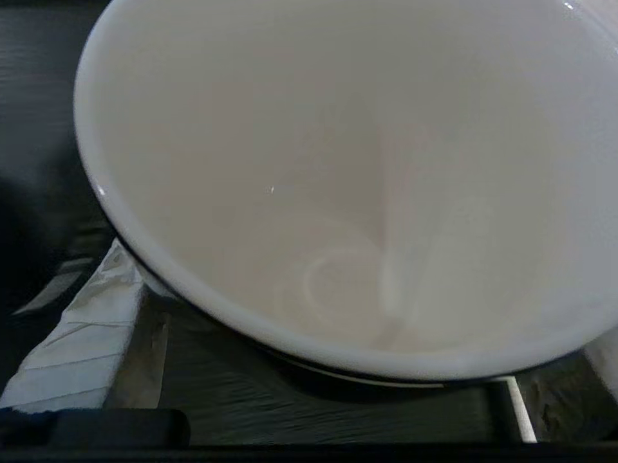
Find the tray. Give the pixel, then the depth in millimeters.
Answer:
(294,412), 147 millimeters

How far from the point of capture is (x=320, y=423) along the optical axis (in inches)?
5.78

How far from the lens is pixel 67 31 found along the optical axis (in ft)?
0.608

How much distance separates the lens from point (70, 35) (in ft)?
0.607

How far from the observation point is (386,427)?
15.0cm
